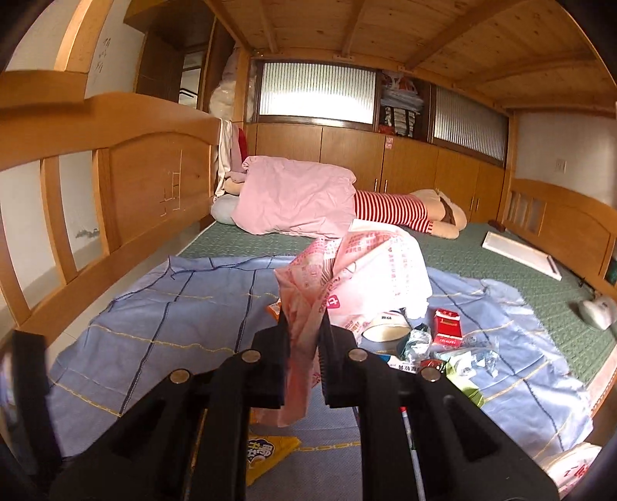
Which of pixel column 312, row 218 and pixel column 420, row 356 is at the front, depth-wise?
Answer:
pixel column 420, row 356
Seen from the camera, which is farther off, pixel column 144, row 82 or pixel column 435, row 300?
Answer:
pixel column 144, row 82
Which one is closer up, pixel column 271, row 299 or pixel column 120, row 349?
Answer:
pixel column 120, row 349
From the camera, how far is pixel column 234, row 191? Use inches. Number only.
Answer:
39.3
